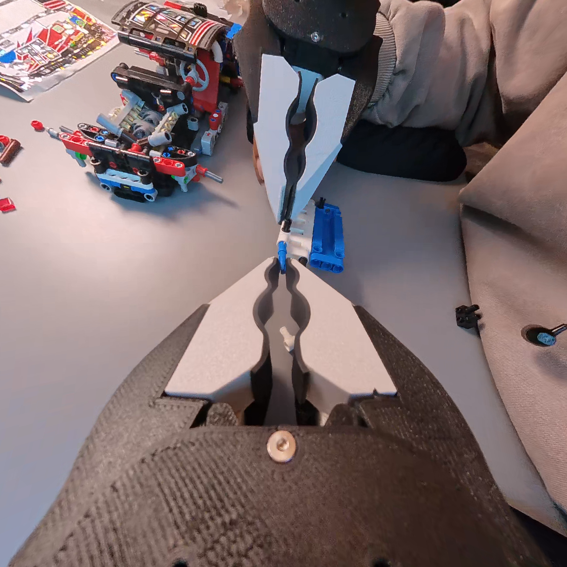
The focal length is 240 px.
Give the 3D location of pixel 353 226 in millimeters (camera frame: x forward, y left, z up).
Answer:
(224, -66, 54)

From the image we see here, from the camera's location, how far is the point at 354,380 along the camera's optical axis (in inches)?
2.67

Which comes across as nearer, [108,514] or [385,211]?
[108,514]

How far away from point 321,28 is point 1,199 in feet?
0.793

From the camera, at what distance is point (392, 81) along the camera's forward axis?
0.733ft

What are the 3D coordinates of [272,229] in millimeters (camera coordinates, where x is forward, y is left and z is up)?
(205, 9, 47)

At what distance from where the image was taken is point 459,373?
0.176 metres

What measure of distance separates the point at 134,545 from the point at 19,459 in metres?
0.132

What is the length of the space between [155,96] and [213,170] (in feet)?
0.225

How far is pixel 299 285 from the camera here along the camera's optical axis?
108mm

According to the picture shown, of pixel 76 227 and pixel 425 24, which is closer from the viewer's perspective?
pixel 76 227

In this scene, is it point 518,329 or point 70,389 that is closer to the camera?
point 70,389

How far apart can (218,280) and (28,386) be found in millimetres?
114

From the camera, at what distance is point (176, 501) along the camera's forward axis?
4.3 cm

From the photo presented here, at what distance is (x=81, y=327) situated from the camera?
143 mm

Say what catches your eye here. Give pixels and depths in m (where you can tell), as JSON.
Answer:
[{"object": "white beam", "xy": [296, 236], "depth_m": 0.164}, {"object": "sticker sheet", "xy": [46, 40], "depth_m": 0.249}, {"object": "partly built truck model", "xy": [153, 122], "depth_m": 0.191}, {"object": "blue pin", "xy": [281, 254]}, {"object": "black connector", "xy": [466, 316], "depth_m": 0.190}, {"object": "blue panel", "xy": [327, 239], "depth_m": 0.175}]

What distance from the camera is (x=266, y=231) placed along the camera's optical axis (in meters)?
0.202

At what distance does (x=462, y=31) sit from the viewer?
21.9 centimetres
